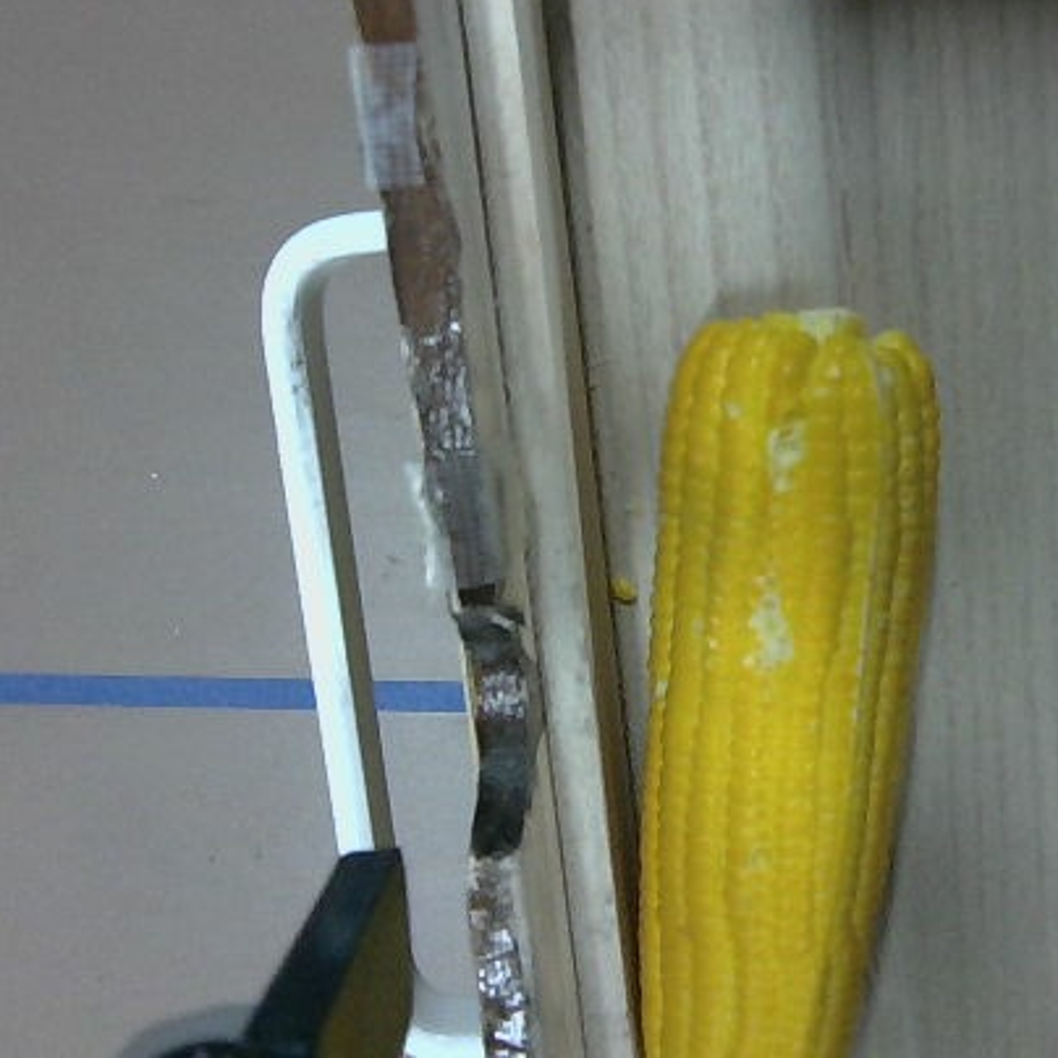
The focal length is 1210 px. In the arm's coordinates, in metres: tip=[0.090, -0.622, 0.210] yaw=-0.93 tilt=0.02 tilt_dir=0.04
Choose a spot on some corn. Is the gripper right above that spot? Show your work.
Corn: pixel (800, 449)
Going straight down, the gripper lands at: (742, 727)
Offset right in the picture: about 0.010 m
Offset up in the picture: about 0.050 m
Picture right, in the arm's axes = (cos(yaw), sin(yaw)) = (cos(-0.93), sin(-0.93)) = (0.598, -0.802)
Picture up, in the arm's axes = (-sin(yaw), cos(yaw)) = (0.802, 0.598)
Move = offset right * picture right + offset up * picture up = 0.010 * (0.598, -0.802) + 0.050 * (0.802, 0.598) = (0.046, 0.022) m
New position = tip + move = (0.090, -0.622) + (0.046, 0.022) = (0.136, -0.600) m
Length of the move = sqrt(0.046^2 + 0.022^2) = 0.051 m
Lined up (within 0.02 m)? 0.051 >= 0.02, so no
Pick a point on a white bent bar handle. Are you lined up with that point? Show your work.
White bent bar handle: pixel (291, 297)
Going straight down, the gripper lands at: (742, 727)
Offset right in the picture: about -0.081 m
Offset up in the picture: about 0.078 m
Picture right, in the arm's axes = (cos(yaw), sin(yaw)) = (cos(-0.93), sin(-0.93)) = (0.598, -0.802)
Picture up, in the arm's axes = (-sin(yaw), cos(yaw)) = (0.802, 0.598)
Move = offset right * picture right + offset up * picture up = -0.081 * (0.598, -0.802) + 0.078 * (0.802, 0.598) = (0.014, 0.112) m
New position = tip + move = (0.090, -0.622) + (0.014, 0.112) = (0.104, -0.510) m
Length of the move = sqrt(0.014^2 + 0.112^2) = 0.113 m
Lined up (within 0.02 m)? 0.113 >= 0.02, so no
